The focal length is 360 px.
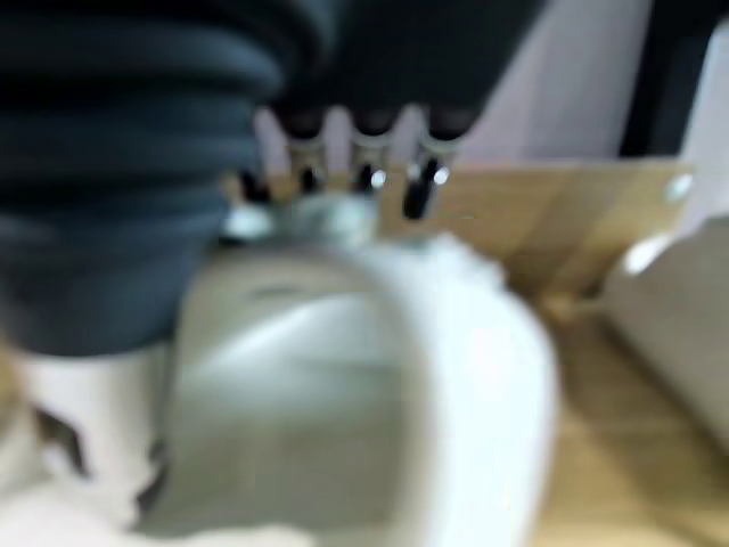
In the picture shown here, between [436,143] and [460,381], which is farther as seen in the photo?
[436,143]

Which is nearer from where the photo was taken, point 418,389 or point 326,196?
point 418,389

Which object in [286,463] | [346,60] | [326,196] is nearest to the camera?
[346,60]

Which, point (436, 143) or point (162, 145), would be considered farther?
point (436, 143)

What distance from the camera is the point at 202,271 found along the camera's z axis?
0.335 ft

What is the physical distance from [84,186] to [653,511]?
0.206 meters

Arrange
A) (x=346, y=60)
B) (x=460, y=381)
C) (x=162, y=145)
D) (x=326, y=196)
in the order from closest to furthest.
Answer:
(x=162, y=145) < (x=346, y=60) < (x=460, y=381) < (x=326, y=196)

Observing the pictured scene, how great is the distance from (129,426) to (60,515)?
45 mm

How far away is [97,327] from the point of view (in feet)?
0.224

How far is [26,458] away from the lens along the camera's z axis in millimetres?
118

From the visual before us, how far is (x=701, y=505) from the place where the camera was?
140 millimetres

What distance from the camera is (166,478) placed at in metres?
0.108

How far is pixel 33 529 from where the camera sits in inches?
3.89

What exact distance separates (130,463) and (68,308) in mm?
50

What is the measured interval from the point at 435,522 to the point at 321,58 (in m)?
0.109

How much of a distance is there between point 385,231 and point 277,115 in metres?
0.141

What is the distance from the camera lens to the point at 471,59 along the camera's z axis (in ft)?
0.260

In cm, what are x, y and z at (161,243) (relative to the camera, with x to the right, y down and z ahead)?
(-3.4, -0.9, 6.5)

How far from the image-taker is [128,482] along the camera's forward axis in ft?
0.309

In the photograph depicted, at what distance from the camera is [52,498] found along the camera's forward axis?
0.104 metres

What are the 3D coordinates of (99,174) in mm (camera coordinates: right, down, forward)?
(-35, -16, 50)

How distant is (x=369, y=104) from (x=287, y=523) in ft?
0.385

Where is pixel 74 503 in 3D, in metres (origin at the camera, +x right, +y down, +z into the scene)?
(-0.077, 0.059, 0.100)
